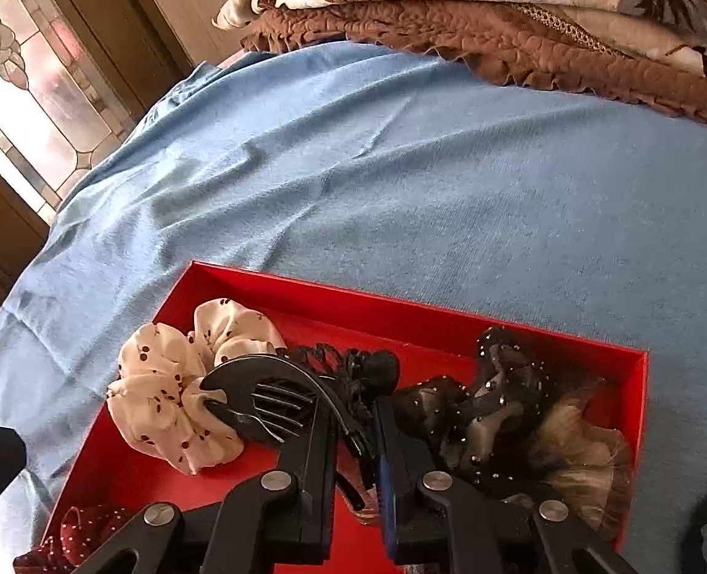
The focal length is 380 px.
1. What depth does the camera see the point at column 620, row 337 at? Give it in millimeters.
148 mm
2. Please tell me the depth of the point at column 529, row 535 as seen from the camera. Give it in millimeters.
59 mm
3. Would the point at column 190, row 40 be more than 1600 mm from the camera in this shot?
no
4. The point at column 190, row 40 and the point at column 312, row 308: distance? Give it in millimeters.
1046 mm
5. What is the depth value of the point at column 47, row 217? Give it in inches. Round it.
27 in
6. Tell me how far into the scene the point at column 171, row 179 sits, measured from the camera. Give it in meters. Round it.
0.36 m
